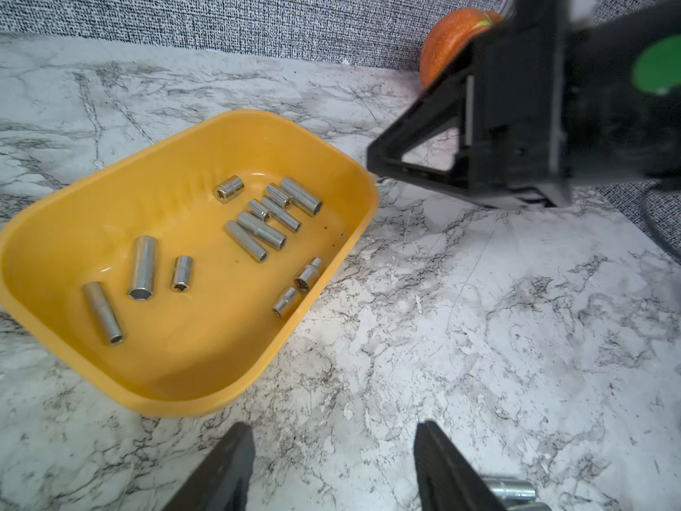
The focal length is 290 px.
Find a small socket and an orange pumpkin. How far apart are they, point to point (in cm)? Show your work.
Small socket: at (181, 280), depth ≈ 21.6 cm
Orange pumpkin: at (464, 23), depth ≈ 43.5 cm
Gap across the image ≈ 46.5 cm
Depth gap = 43.5 - 21.6 = 21.9 cm
Distance = sqrt(gap across the image^2 + depth gap^2) = sqrt(46.5^2 + 21.9^2) = 51.4 cm
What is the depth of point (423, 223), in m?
0.34
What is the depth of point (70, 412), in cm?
17.0
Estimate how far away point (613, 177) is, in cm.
11.8
